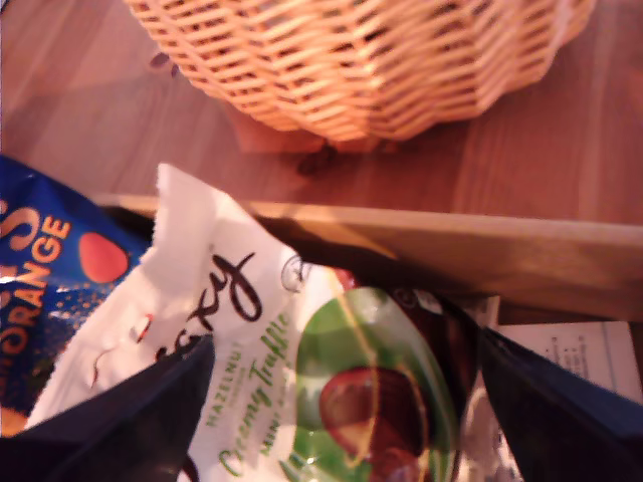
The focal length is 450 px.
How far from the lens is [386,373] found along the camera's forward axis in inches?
4.75

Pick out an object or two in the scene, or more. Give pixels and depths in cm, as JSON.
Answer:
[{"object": "green egg", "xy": [301, 373], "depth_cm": 12.2}]

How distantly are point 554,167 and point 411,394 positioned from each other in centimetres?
11.5

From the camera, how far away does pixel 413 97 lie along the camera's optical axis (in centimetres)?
16.1

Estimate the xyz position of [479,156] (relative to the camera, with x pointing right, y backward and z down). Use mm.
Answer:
(65, -195, -39)

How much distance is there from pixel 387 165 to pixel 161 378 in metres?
0.141

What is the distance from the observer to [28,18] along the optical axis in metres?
0.384

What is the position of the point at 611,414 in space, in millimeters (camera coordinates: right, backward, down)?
(51, -83, 31)

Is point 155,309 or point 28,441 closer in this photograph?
point 28,441

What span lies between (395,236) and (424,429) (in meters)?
0.053

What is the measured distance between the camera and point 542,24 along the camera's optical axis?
0.483ft

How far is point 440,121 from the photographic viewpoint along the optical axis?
0.182 metres

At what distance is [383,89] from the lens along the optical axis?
157 millimetres

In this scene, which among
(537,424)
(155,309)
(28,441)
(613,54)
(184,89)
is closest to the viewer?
(28,441)

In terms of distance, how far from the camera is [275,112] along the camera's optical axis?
19.9 centimetres

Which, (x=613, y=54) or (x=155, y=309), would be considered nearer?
(x=155, y=309)

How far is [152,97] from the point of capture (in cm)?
28.6

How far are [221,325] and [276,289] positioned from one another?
0.061 ft
